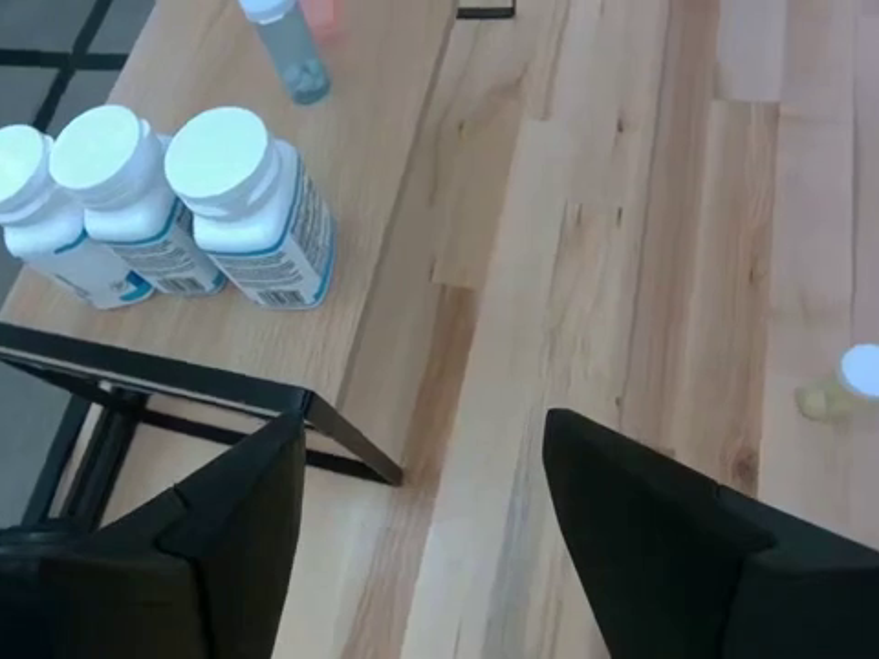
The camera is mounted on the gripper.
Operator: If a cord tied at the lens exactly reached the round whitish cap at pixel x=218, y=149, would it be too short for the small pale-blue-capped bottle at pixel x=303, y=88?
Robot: Yes
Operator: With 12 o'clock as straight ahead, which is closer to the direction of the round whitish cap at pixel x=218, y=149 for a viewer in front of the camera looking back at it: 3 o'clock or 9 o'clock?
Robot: 3 o'clock
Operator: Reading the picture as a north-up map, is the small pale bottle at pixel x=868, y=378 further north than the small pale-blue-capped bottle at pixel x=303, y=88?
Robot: No
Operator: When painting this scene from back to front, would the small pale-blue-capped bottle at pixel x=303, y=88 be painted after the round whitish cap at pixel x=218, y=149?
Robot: No
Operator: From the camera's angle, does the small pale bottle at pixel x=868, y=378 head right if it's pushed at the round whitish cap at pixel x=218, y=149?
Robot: No
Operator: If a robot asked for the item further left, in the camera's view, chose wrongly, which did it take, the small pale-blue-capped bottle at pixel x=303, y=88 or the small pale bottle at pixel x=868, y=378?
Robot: The small pale bottle
